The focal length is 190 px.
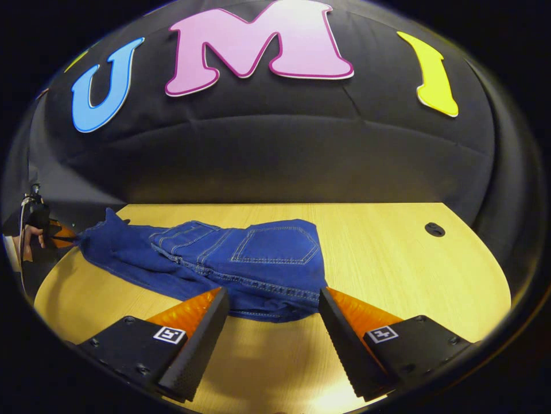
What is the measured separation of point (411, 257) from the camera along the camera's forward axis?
0.246 m

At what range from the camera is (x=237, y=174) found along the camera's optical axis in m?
0.396

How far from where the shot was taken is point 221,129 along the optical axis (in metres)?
0.320

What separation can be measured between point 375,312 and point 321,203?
1.206 ft

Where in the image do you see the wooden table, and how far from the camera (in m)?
(407, 259), 0.245 m

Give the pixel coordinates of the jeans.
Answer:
(247, 259)

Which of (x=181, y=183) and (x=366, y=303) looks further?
(x=181, y=183)

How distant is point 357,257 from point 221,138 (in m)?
0.352

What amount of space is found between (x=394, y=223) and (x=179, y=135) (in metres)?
0.505

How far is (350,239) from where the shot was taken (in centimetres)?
31.8

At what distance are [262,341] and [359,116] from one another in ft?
1.400

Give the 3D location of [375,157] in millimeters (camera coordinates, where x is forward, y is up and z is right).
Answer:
(337, 120, 213)

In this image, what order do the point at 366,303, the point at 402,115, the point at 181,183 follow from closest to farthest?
the point at 366,303 < the point at 402,115 < the point at 181,183

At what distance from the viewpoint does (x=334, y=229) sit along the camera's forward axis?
353 mm

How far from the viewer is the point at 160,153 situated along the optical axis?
0.353 m

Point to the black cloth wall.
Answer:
(269, 154)

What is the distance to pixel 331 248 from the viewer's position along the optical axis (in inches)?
12.01

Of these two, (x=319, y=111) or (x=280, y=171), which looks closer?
(x=319, y=111)

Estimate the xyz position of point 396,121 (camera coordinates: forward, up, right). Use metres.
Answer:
(0.277, 0.198, 0.247)

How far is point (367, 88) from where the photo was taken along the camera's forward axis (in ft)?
0.800
